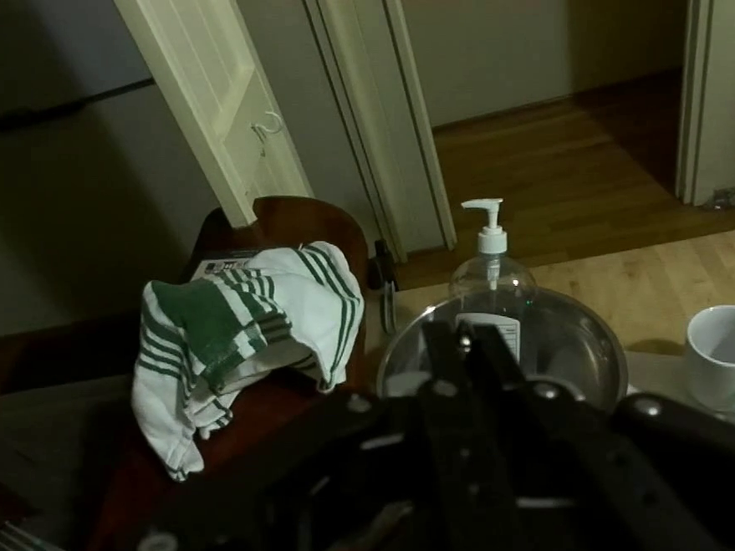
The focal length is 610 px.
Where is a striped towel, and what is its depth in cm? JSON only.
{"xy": [305, 309], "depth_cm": 62.4}
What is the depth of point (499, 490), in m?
0.090
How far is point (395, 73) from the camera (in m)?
1.996
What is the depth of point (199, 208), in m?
2.326
